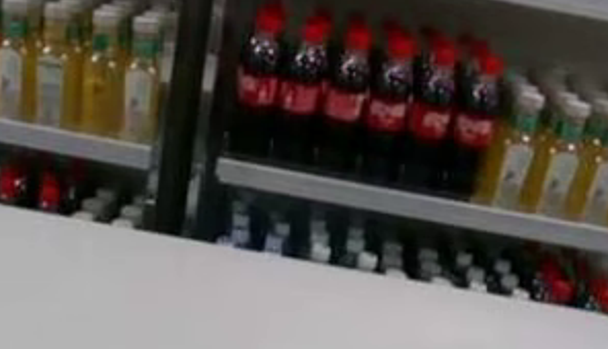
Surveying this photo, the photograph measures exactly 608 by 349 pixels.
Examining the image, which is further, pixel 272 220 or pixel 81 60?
pixel 272 220

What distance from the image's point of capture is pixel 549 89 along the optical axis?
1182 millimetres

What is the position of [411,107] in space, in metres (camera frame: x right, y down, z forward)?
(0.170, -0.105, 1.117)

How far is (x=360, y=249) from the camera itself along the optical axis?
121.3cm

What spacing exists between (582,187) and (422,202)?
0.866 feet

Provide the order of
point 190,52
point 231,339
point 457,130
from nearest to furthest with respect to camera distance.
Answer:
point 231,339
point 190,52
point 457,130

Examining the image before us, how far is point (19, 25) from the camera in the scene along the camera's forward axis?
3.570 feet

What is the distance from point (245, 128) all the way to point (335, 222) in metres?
0.306

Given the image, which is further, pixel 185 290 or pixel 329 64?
pixel 329 64

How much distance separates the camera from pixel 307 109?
1.112m

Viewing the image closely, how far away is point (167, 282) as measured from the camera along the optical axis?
21.28 inches

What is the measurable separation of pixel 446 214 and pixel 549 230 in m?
0.169

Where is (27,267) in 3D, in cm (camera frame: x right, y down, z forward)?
(-21.7, 7.3, 51.7)

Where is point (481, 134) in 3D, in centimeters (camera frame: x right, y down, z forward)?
(28.1, -6.2, 111.2)

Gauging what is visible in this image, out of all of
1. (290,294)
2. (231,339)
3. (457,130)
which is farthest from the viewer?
(457,130)

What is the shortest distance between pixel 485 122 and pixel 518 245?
0.354 metres

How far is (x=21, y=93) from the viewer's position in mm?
1107

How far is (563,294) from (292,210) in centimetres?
51.2

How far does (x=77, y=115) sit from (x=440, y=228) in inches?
28.50

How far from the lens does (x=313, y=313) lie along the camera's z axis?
541 millimetres

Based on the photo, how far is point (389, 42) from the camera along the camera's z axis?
43.70 inches

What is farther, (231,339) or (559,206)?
(559,206)

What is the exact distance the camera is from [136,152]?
1098 mm
